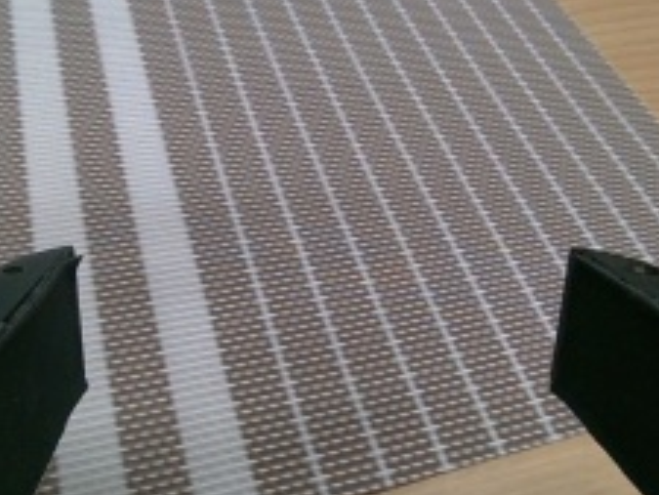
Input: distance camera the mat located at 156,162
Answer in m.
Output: 0.154
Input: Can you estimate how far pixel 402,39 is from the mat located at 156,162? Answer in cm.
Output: 9.4
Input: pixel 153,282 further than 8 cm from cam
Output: Yes.
